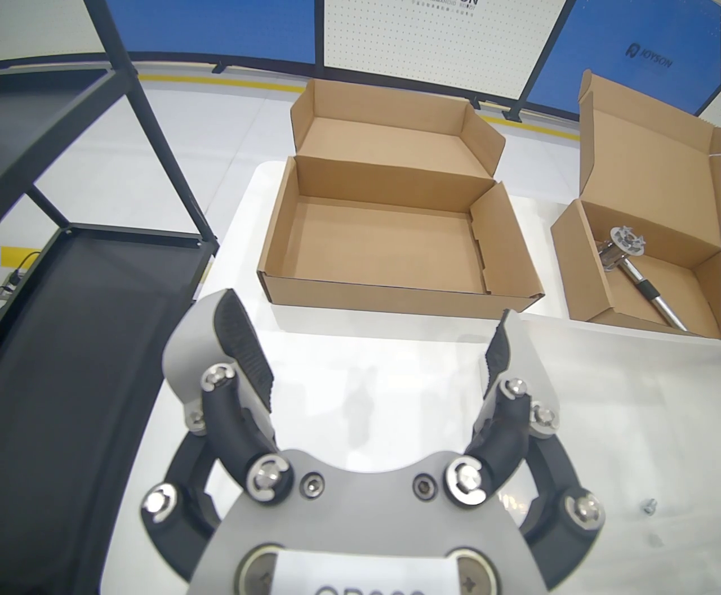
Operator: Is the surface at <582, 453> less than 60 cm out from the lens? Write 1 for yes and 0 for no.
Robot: 1
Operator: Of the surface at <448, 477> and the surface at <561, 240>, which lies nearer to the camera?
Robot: The surface at <448, 477>
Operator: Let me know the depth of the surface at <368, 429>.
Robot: 27.8 cm
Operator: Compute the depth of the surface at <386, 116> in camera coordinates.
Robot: 50.3 cm
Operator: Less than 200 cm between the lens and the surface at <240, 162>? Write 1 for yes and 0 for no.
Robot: 1
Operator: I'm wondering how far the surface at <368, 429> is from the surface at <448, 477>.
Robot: 24.0 cm
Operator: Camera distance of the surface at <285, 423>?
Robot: 27.1 cm
